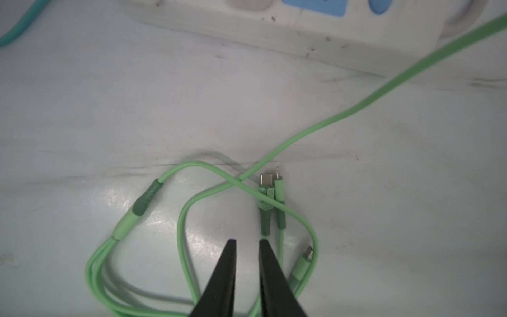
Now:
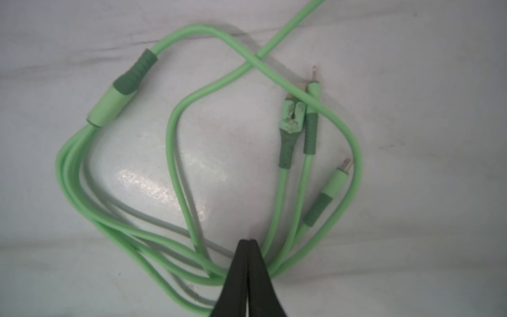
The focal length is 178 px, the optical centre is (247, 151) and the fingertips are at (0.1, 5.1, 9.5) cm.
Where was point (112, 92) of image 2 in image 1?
[129, 214]
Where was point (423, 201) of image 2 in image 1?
[368, 286]
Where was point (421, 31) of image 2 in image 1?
[362, 169]
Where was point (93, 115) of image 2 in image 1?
[115, 233]
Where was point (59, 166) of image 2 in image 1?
[88, 274]
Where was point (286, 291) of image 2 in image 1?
out of view
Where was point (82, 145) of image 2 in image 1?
[106, 255]
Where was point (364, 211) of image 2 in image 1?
[325, 295]
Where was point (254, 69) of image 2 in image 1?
[236, 187]
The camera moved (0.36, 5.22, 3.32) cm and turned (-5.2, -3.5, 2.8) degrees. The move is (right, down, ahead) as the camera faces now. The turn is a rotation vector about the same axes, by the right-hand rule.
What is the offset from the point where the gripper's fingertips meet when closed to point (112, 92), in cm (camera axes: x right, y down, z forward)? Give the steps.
Match in image 1: (129, 214)
Lens distortion: small
With the camera's turn undone = (129, 214) rotated by (5.2, 3.5, -2.8) degrees = (150, 199)
Shift in y = 199 − 92 = 107 px
Pixels from centre = 199 − 151 = 48 px
Depth = (focal length × move down − pixels from centre × move ahead) ÷ shift = (178 × 5.22 − 48 × 3.32) ÷ 107 = (929.16 − 159.36) ÷ 107 = 769.8 ÷ 107 = 7.2 cm
Right of the camera = (x − centre x) × depth ÷ focal length = (112 − 247) × 7.2 ÷ 178 = -5.5 cm
Down from the camera = (y − centre y) × depth ÷ focal length = (92 − 151) × 7.2 ÷ 178 = -2.4 cm
From the fingertips = (right, down, depth) − fingertips = (-5.5, -2.4, 7.2) − (0.1, 5.1, 9.5) = (-5.6, -7.5, -2.3) cm
Between the fingers? no
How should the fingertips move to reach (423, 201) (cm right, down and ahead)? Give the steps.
Match in image 1: (368, 286)
Lens distortion: small, but non-square pixels can throw off triangulation
Depth ≈ 9.6 cm
Right of the camera ≈ 9.6 cm
Down from the camera ≈ 2.5 cm
From the fingertips = (right, down, depth) − fingertips = (9.6, 2.5, 9.6) − (0.1, 5.1, 9.5) = (9.5, -2.6, 0.1) cm
Between the fingers? no
